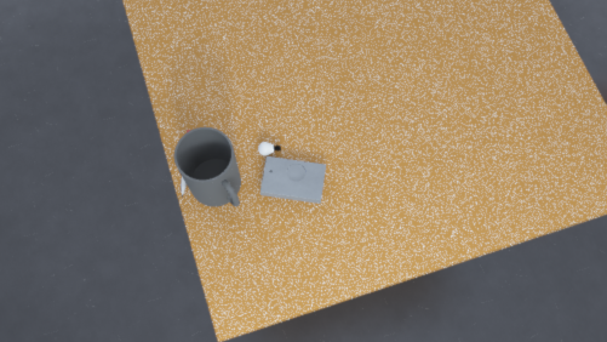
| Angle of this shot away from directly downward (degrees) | 22 |
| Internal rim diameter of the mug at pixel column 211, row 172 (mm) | 79 |
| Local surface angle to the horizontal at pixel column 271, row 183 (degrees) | 0 |
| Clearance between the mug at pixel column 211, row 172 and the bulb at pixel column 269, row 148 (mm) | 44 |
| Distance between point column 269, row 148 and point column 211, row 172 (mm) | 102 |
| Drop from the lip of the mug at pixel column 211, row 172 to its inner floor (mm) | 107 |
